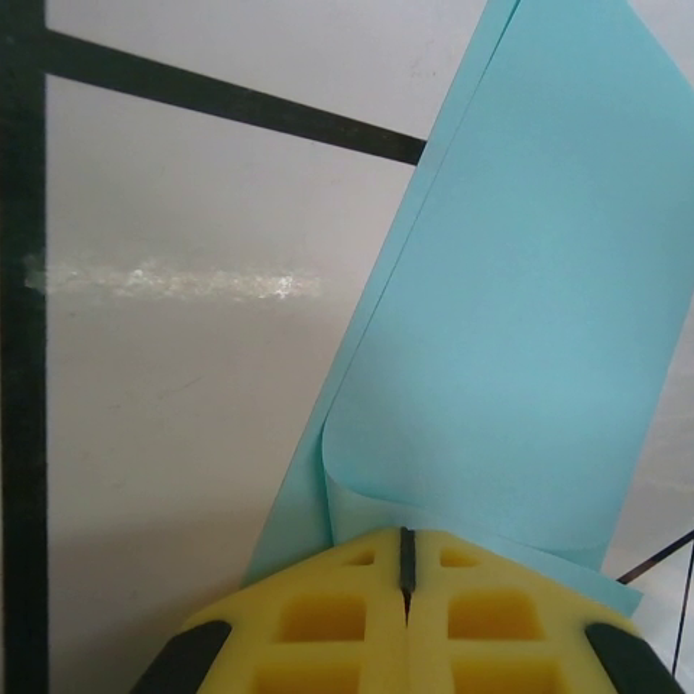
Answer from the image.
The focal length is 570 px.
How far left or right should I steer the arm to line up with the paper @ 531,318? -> Right: 24 mm
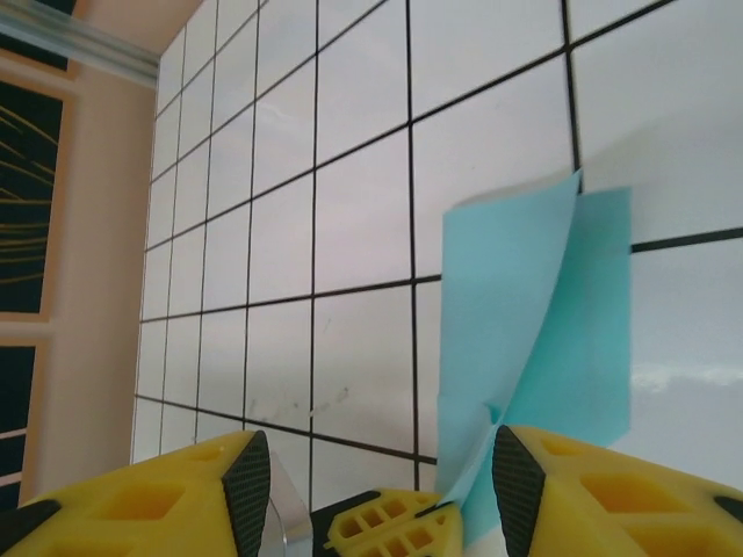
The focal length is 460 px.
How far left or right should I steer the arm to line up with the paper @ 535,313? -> Right: 74 mm
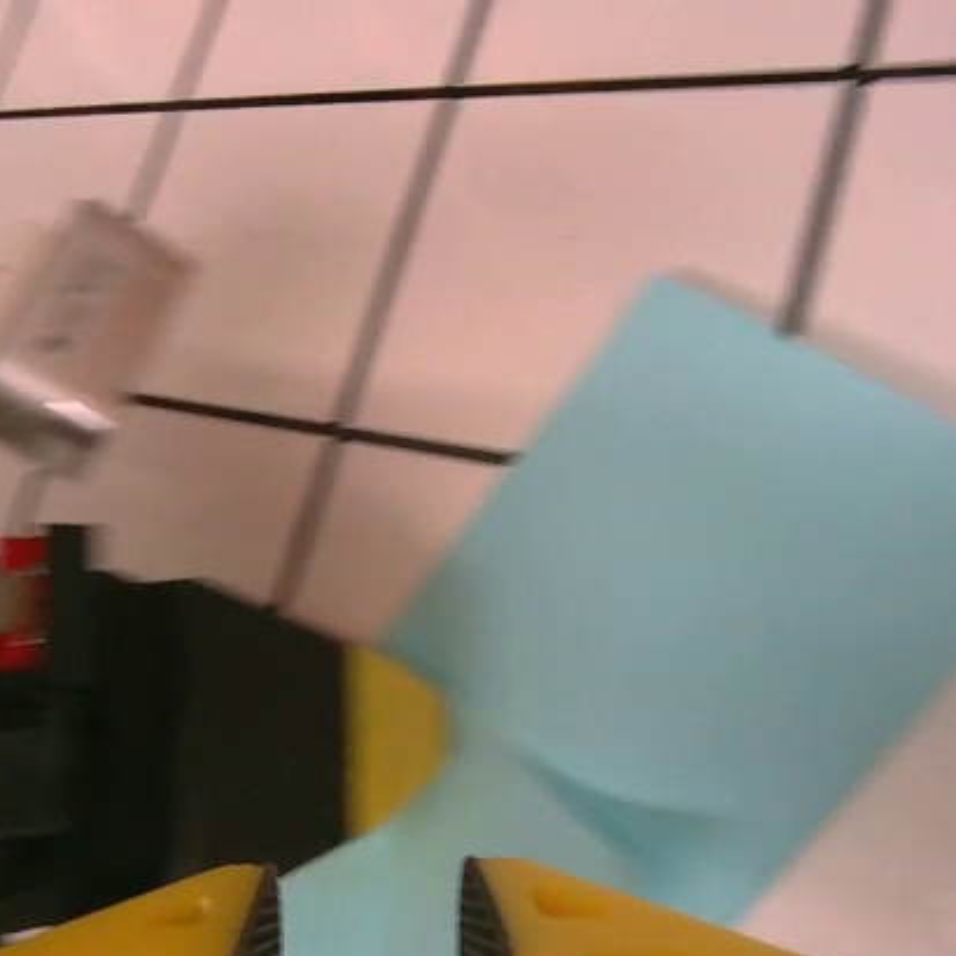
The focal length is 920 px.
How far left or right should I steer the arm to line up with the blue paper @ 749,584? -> Right: 77 mm
